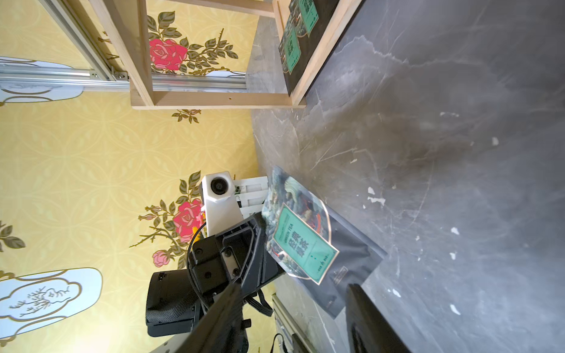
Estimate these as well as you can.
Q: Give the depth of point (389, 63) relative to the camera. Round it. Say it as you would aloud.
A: Eighteen centimetres
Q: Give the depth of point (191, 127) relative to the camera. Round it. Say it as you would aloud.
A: Seventy-one centimetres
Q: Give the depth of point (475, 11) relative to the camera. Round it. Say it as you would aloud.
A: Twelve centimetres
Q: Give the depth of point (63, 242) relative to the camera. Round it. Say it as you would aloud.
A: Fifty-six centimetres
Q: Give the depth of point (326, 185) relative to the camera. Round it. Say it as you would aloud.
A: Twenty-nine centimetres
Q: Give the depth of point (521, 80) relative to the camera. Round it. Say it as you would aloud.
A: Ten centimetres
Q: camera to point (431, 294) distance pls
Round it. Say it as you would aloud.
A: Sixteen centimetres
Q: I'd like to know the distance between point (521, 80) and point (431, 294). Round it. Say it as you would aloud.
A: Fifteen centimetres
